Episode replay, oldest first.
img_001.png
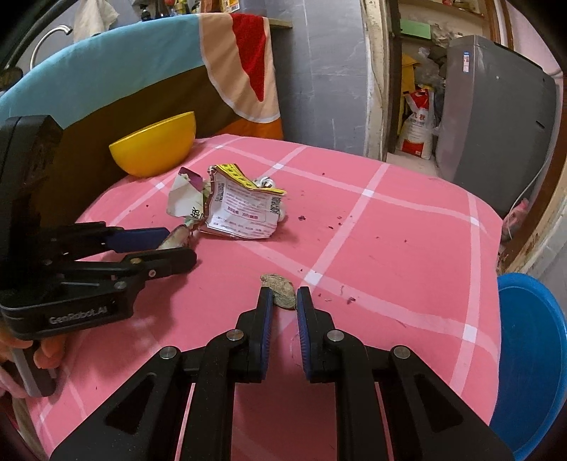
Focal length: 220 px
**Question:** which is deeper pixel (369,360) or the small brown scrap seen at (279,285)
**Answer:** the small brown scrap seen at (279,285)

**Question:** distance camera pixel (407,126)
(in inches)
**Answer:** 44.6 inches

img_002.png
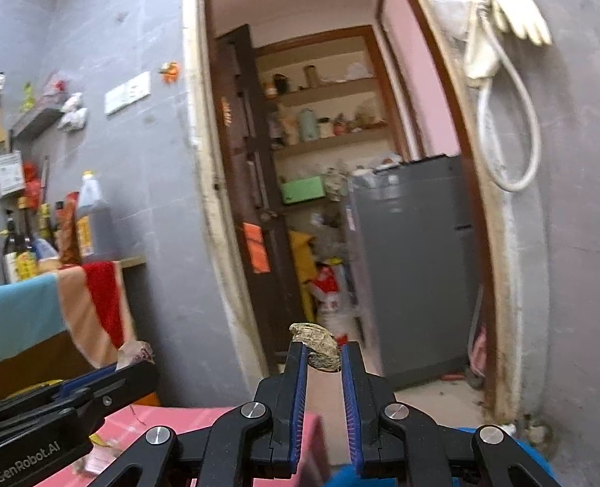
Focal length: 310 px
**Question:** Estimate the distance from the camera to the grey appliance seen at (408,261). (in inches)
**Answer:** 42.0 inches

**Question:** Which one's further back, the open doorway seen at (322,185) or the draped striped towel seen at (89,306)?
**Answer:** the open doorway

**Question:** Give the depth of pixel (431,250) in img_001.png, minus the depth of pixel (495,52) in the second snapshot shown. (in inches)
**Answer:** -14.6 inches

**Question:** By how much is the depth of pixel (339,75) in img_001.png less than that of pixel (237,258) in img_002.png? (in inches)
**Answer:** 13.9 inches

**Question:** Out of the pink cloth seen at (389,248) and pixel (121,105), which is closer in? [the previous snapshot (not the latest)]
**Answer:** the pink cloth seen at (389,248)

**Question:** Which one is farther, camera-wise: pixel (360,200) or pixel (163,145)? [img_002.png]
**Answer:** pixel (360,200)

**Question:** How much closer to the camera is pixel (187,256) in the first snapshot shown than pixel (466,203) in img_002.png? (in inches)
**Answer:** 35.2 inches

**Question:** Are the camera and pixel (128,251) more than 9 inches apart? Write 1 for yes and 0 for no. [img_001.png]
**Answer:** 0

